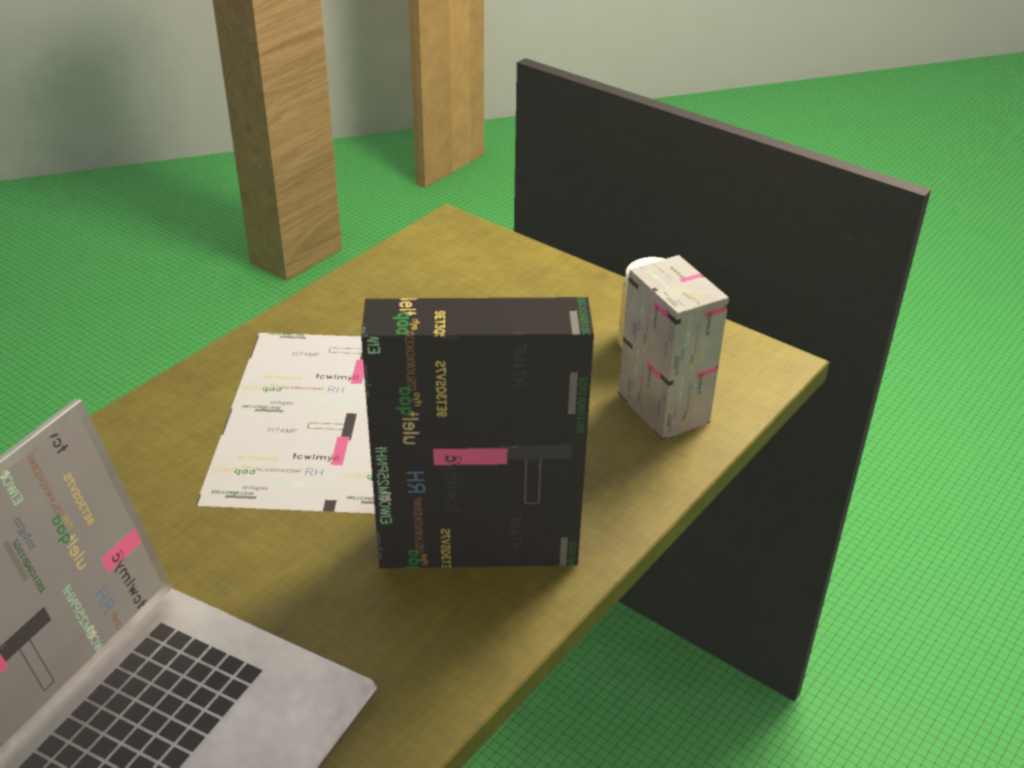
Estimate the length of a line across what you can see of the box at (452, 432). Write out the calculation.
True size: about 18.7 cm
Edges: (369, 433), (586, 431)
Size in the image = sqrt((586 - 369)^2 + (433 - 431)^2) = 217 px
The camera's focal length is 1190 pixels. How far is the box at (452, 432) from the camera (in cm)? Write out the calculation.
Depth = focal length * true size / size in the image = 1190 * 18.7 / 217 = 102.5 cm
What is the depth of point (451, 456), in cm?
104.7
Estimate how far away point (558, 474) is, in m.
1.064
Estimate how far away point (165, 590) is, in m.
1.086
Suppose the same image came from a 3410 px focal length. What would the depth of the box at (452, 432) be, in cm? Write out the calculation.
Depth = focal length * true size / size in the image = 3410 * 18.7 / 217 = 293.9 cm
